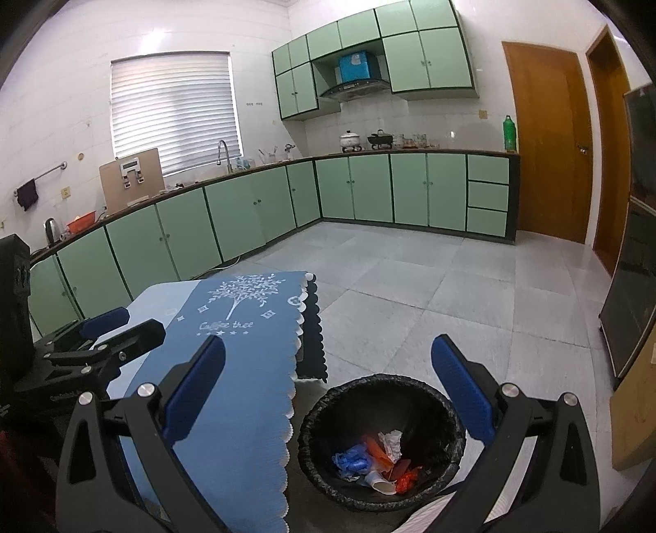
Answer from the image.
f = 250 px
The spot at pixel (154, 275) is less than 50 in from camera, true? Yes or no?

No

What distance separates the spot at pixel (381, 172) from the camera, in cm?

219.9 cm

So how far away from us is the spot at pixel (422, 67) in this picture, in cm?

154.1 cm

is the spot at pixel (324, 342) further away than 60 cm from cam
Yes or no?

Yes

